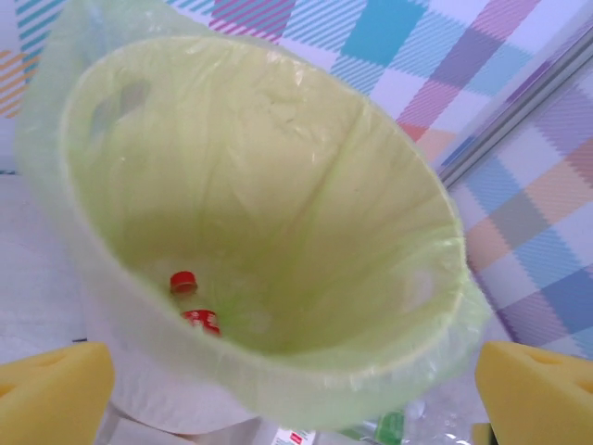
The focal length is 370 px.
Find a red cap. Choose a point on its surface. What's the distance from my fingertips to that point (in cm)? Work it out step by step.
Where the fingertips would meet: at (294, 361), depth ≈ 9.3 cm
Red cap: at (182, 282), depth ≈ 38.1 cm
Ahead = object depth - fingertip depth = 38.1 - 9.3 = 28.8 cm
Right of the fingertips ≈ -11.5 cm
Down from the fingertips ≈ 2.6 cm
Straight-line distance = √(ahead² + right² + down²) = √(28.8² + (-11.5)² + 2.6²) = 31.1 cm
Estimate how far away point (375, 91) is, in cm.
55.5
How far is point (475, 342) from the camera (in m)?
0.203
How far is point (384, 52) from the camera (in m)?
0.501
